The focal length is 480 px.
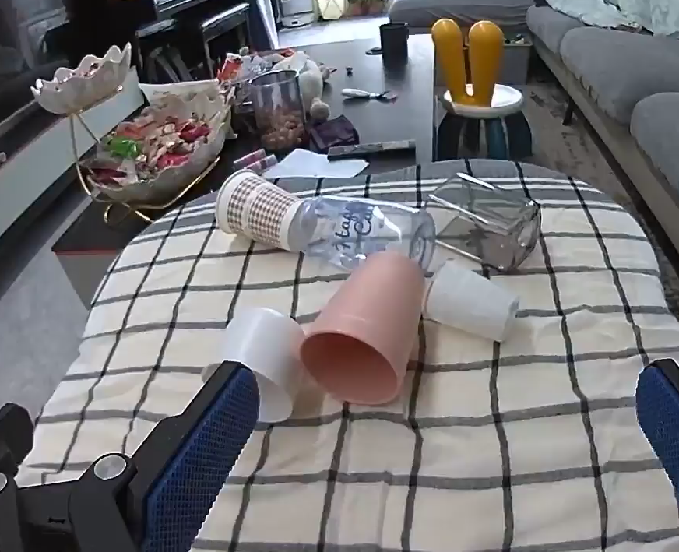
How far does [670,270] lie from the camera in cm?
89.7

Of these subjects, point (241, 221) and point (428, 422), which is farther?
point (241, 221)

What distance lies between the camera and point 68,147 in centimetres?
177.0

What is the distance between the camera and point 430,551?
24.7 cm

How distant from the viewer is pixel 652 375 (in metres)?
0.09

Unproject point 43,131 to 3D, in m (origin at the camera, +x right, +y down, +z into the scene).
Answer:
(-1.245, -0.532, 1.626)

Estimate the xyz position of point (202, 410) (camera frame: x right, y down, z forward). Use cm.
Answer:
(-2.9, 2.7, 9.4)

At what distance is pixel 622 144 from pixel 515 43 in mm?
1252

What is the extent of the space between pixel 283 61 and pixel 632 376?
107.5 centimetres

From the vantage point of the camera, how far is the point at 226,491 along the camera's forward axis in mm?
302

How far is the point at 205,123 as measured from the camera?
849 mm

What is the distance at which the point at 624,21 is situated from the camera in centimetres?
141.3

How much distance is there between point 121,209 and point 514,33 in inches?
81.58

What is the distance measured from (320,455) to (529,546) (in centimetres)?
14.8

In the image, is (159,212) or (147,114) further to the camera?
(147,114)

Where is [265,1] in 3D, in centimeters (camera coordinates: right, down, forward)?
(-63.3, -194.5, 305.8)

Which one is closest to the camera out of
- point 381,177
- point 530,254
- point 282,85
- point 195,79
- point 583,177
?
point 530,254

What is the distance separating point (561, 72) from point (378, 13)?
10.225 feet

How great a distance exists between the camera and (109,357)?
41.9 cm

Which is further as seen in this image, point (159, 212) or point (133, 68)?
point (133, 68)

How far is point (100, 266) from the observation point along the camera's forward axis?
77.3cm

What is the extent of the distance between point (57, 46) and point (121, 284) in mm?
2278

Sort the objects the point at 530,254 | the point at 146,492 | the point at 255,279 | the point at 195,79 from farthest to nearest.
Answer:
the point at 195,79, the point at 255,279, the point at 530,254, the point at 146,492
